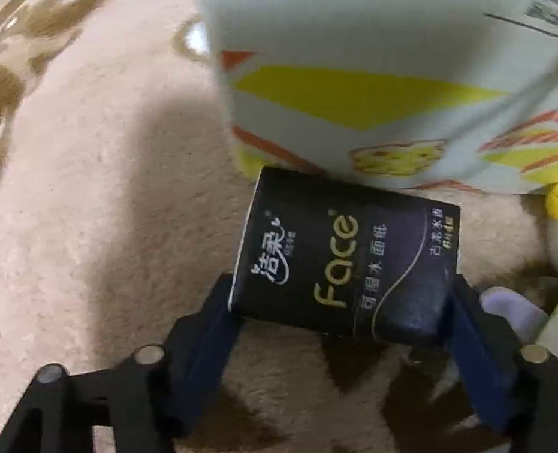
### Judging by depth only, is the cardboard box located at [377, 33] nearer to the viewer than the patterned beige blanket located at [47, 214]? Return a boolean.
true

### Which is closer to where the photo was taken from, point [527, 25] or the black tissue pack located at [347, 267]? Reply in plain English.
That would be point [527, 25].

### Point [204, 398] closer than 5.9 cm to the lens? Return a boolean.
false

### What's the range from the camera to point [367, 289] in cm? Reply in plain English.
It's 9.8 cm away.

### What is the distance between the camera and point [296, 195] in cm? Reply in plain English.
It's 10.4 cm away.

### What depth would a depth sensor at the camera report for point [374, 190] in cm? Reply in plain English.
It's roughly 10.3 cm from the lens.

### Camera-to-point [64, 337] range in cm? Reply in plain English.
That's 12.0 cm.

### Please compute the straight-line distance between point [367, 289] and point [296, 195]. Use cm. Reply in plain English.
That's roughly 3.3 cm.

